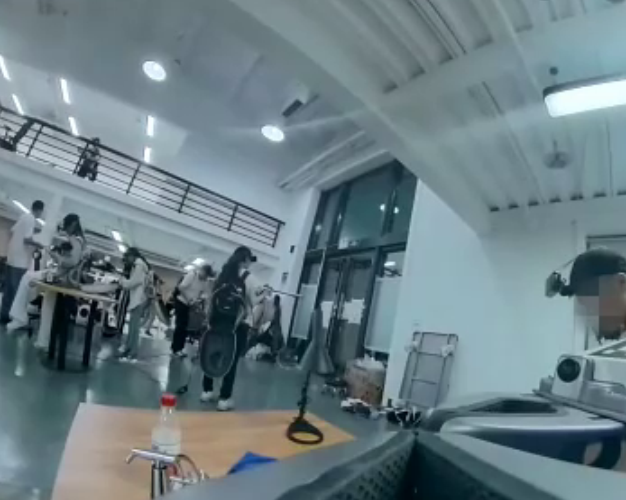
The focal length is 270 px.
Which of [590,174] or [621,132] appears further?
[590,174]

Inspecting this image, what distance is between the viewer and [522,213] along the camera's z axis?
8.160 feet

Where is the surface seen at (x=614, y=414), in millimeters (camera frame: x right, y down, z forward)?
(141, 77, 61)

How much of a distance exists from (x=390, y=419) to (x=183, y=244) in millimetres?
5177

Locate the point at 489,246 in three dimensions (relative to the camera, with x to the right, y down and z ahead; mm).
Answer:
(1986, -108, 2689)

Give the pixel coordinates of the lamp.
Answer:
(156,466)

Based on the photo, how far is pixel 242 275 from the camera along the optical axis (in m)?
2.49

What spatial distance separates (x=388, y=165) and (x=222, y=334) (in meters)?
4.04

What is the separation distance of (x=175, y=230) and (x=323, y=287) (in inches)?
128.05

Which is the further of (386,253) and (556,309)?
(386,253)

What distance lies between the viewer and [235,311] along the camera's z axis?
2.42m

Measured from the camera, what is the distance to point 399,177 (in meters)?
4.59

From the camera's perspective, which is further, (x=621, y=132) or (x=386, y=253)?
(x=386, y=253)

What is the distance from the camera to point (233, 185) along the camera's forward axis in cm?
627.2

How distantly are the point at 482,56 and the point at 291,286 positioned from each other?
4.93 meters

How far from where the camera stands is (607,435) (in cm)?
5.6

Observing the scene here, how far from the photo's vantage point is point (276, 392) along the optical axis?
306.2 cm

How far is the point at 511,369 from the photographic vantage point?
2.05 metres
